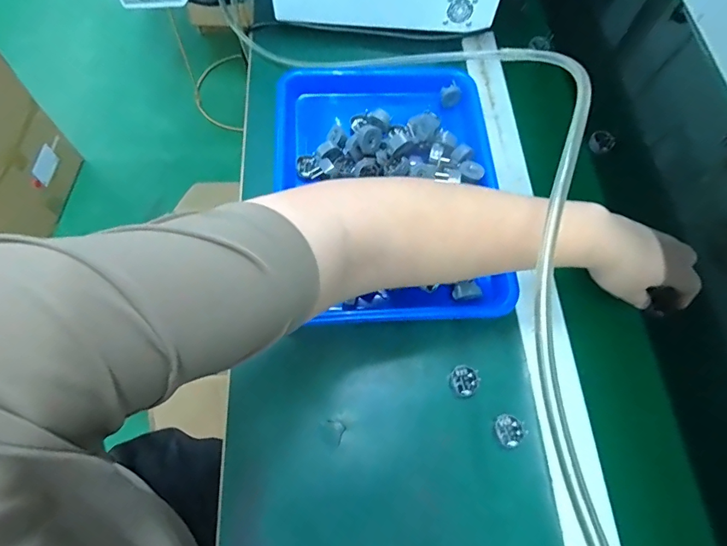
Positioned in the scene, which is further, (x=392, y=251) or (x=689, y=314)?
(x=689, y=314)

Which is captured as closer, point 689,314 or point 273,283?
point 273,283

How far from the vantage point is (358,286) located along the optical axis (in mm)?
300

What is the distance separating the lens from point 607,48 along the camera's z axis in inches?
40.82

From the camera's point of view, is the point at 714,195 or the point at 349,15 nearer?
the point at 349,15

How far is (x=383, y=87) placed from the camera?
0.575 meters

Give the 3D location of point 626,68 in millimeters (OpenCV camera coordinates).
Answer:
(740, -576, 1229)

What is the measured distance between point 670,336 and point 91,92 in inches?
84.83

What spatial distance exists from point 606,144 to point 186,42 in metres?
1.620

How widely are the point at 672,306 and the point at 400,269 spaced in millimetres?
341

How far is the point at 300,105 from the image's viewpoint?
1.872 ft

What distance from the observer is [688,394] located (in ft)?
2.621

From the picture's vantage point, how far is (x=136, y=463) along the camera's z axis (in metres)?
0.518

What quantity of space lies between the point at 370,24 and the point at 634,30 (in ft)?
2.417

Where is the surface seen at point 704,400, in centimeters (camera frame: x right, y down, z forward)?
(59.9, 22.4, 76.5)

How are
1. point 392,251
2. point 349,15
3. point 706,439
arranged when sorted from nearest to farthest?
point 392,251 → point 349,15 → point 706,439

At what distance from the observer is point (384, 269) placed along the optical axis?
0.300 metres

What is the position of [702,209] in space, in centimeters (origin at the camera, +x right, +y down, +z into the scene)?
(80.9, -15.2, 104.2)

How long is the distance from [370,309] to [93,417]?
0.942ft

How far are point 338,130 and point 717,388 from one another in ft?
2.534

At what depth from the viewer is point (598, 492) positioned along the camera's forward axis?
0.390m

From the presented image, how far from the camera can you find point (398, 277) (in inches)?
12.45

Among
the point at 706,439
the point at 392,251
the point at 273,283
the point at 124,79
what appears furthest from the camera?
the point at 124,79
